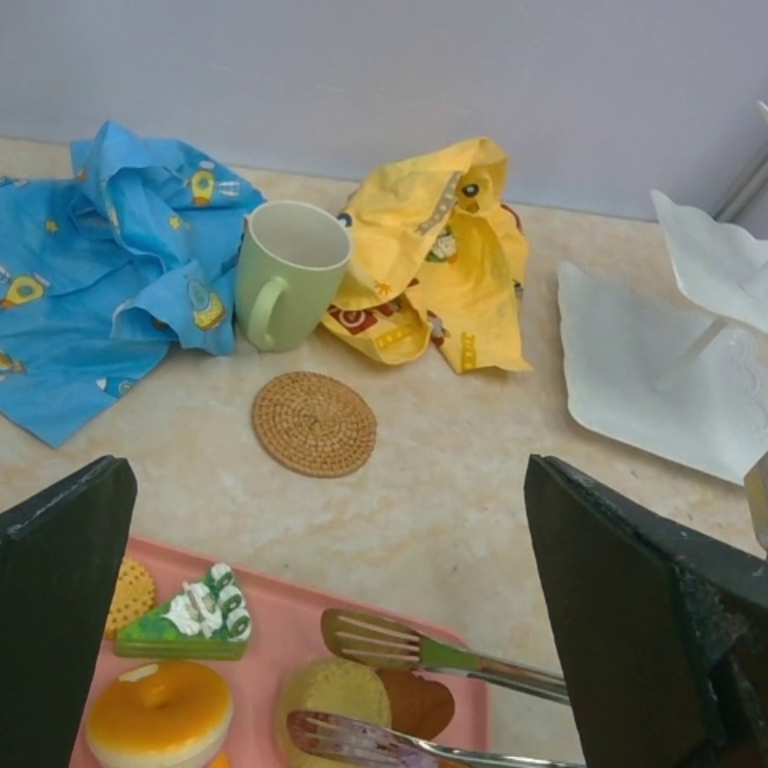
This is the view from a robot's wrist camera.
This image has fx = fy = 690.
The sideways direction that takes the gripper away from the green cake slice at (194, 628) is right.
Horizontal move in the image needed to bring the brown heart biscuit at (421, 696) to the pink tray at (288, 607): left.
